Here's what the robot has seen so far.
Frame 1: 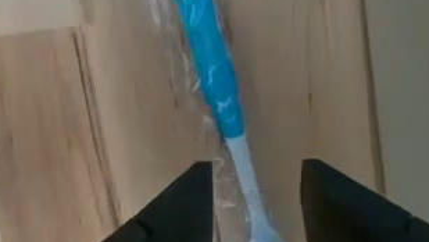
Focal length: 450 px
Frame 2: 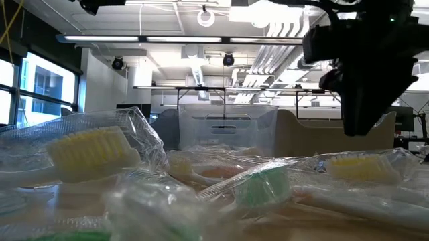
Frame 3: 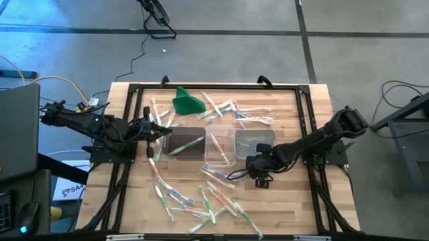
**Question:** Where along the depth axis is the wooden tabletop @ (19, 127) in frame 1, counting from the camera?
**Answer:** The wooden tabletop @ (19, 127) in frame 1 lies at roughly 0.150 meters from the camera.

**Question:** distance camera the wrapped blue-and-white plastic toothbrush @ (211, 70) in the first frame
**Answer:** The distance between the lens and the wrapped blue-and-white plastic toothbrush @ (211, 70) in the first frame is 0.140 meters.

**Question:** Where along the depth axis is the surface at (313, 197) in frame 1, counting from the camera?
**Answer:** Measured from the camera, the surface at (313, 197) in frame 1 is 0.093 meters away.

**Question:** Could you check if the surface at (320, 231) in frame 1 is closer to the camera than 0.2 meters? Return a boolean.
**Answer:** true

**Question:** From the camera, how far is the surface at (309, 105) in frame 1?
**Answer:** Measured from the camera, the surface at (309, 105) in frame 1 is 0.150 meters away.

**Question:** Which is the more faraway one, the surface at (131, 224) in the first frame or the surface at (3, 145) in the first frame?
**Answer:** Of the surface at (131, 224) in the first frame and the surface at (3, 145) in the first frame, the more remote from the camera is the surface at (3, 145) in the first frame.

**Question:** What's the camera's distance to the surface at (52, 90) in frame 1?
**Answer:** The distance from the camera to the surface at (52, 90) in frame 1 comes out to 0.148 meters.

